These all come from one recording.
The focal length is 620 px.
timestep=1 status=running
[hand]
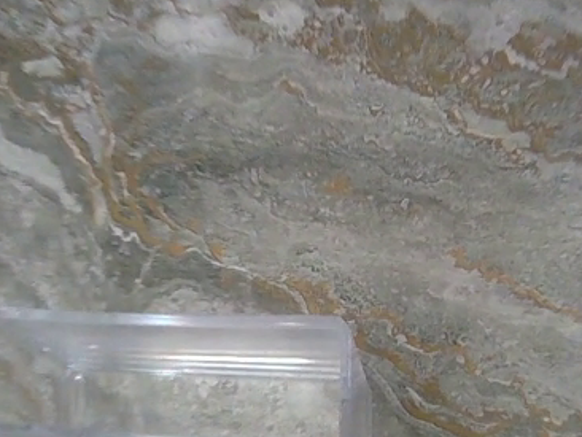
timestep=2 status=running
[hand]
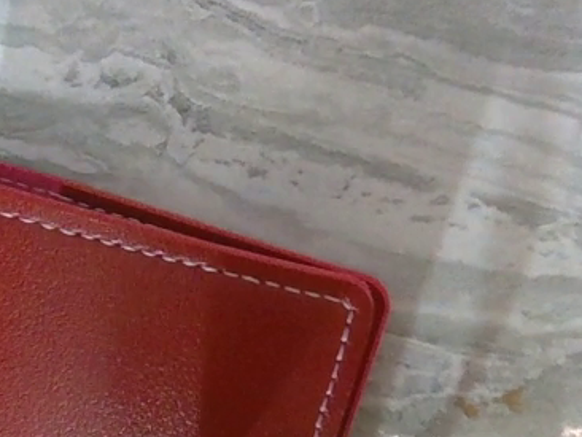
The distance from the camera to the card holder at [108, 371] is 0.092m.
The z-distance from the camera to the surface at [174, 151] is 0.105m.
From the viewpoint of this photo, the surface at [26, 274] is 0.090m away.
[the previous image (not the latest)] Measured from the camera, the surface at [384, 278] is 0.208m away.
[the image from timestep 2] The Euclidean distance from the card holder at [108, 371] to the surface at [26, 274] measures 0.018m.
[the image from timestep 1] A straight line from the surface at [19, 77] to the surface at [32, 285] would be 0.080m long.
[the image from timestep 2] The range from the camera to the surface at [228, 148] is 0.104m.
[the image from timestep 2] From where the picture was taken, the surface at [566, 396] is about 0.101m away.
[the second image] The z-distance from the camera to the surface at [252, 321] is 0.089m.
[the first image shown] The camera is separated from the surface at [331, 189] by 0.216m.
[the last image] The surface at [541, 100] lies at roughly 0.095m from the camera.
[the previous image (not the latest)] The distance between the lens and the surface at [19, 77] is 0.246m.
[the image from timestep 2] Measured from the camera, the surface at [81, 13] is 0.104m away.
